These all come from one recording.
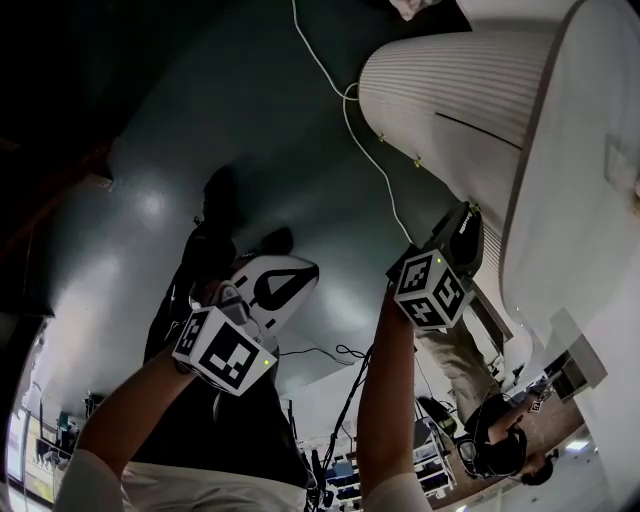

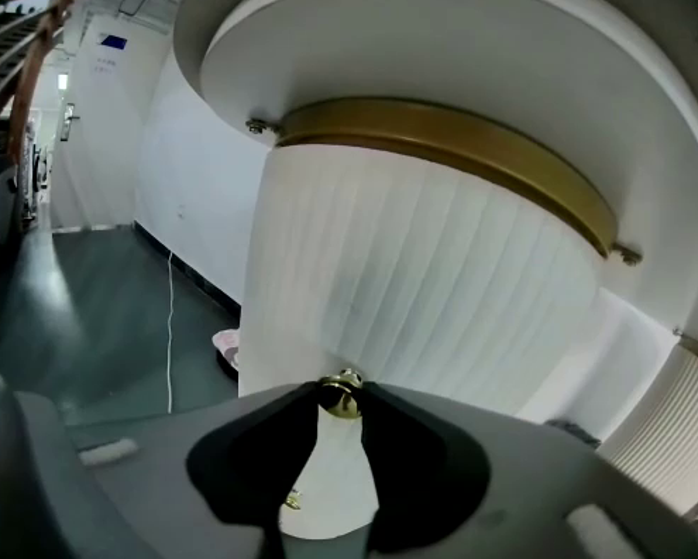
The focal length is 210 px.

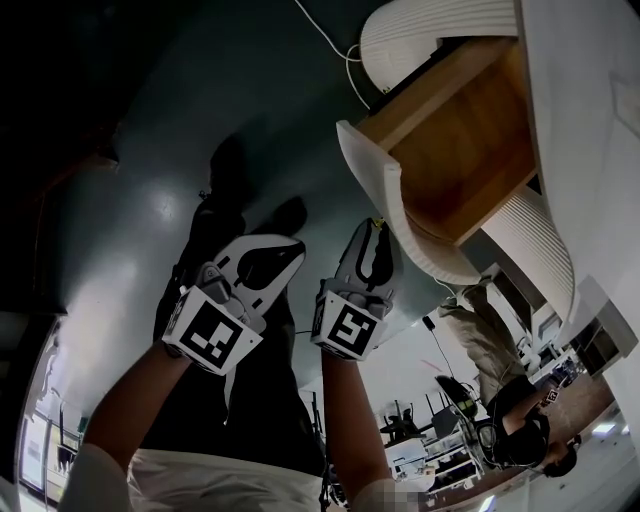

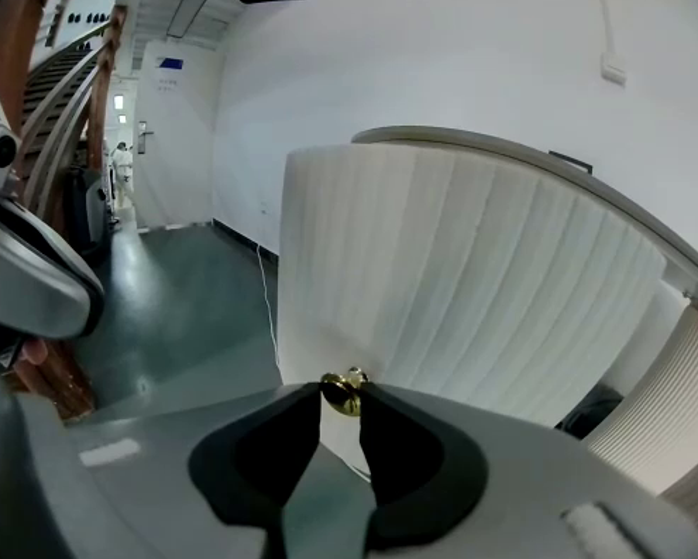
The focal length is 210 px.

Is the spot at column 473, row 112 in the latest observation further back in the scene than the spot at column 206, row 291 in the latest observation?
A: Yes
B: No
B
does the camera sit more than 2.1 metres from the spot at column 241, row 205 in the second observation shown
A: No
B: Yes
A
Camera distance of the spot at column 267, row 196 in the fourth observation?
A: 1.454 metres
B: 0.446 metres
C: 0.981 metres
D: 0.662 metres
A
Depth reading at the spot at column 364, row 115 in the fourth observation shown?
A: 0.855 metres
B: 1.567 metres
A
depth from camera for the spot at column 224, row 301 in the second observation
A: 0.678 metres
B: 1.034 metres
B
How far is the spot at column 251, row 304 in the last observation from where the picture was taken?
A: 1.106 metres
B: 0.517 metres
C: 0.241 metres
A
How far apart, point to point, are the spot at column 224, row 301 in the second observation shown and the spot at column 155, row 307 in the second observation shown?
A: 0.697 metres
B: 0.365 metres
B
